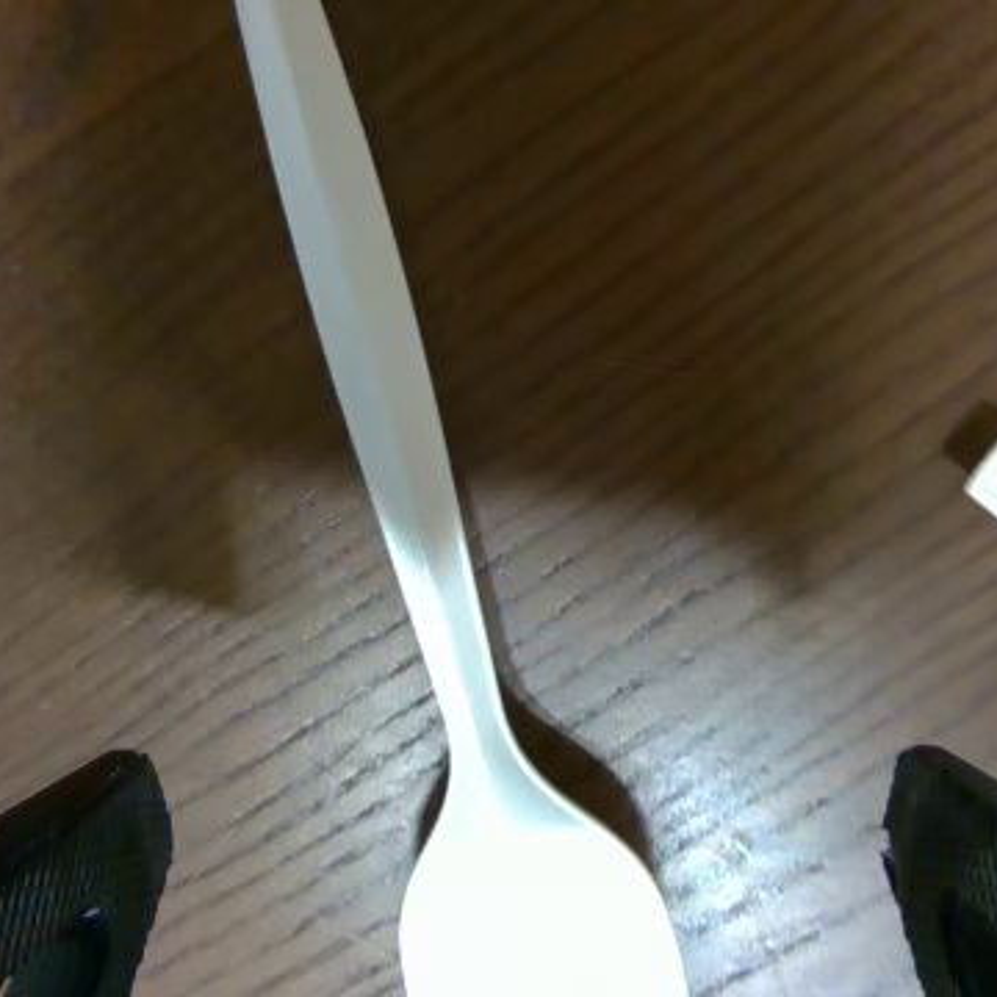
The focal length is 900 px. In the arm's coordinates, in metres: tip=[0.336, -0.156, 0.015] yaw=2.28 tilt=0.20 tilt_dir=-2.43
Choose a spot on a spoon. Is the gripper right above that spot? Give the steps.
Spoon: pixel (533, 909)
Going straight down, the gripper lands at: (509, 724)
Offset right in the picture ≈ 0.003 m
Offset up in the picture ≈ -0.027 m
Picture right, in the arm's axes = (cos(yaw), sin(yaw)) = (cos(2.28), sin(2.28)) = (-0.651, 0.759)
Picture up, in the arm's axes = (-sin(yaw), cos(yaw)) = (-0.759, -0.651)
Move = offset right × picture right + offset up × picture up = 0.003 × (-0.651, 0.759) + (-0.027) × (-0.759, -0.651) = (0.019, 0.020) m
New position = tip + move = (0.336, -0.156) + (0.019, 0.020) = (0.355, -0.136) m
Length of the move = √(0.019² + 0.020²) = 0.028 m
Lined up (within 0.02 m)? 0.028 ≥ 0.02, so no
